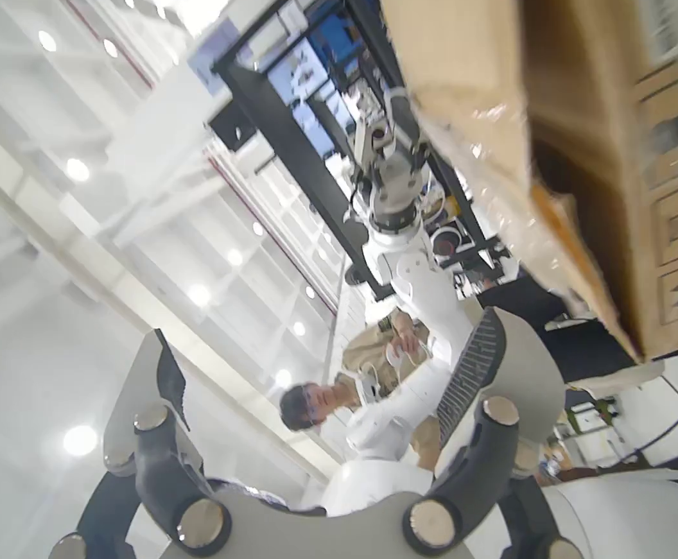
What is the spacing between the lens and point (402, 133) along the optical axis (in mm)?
376

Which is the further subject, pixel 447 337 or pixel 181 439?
pixel 447 337

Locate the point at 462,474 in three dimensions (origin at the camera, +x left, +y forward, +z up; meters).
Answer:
(-0.027, 0.064, -0.043)

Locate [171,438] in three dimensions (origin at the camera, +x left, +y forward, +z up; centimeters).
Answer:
(4.0, 7.1, -3.8)

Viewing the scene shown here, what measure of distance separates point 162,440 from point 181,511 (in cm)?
1.7

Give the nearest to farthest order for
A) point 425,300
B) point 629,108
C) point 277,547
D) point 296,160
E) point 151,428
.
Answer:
1. point 277,547
2. point 151,428
3. point 629,108
4. point 425,300
5. point 296,160

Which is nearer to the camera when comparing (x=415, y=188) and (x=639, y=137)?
(x=639, y=137)

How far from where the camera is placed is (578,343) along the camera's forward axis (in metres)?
0.900

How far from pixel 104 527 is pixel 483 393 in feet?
0.310

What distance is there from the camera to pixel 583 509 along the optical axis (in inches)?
17.82

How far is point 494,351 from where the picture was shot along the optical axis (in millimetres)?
87

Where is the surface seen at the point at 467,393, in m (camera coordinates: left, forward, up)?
(-0.037, 0.088, -0.034)

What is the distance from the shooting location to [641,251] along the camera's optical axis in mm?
125

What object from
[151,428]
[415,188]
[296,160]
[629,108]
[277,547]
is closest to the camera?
[277,547]

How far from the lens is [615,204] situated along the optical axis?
0.407ft

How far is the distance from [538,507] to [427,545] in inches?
1.67

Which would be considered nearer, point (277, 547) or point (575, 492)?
point (277, 547)

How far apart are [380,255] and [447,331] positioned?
0.636 feet

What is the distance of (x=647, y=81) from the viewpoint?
0.091m

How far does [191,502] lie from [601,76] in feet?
0.542

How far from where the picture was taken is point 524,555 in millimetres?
66

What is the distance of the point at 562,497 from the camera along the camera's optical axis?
48.5 cm
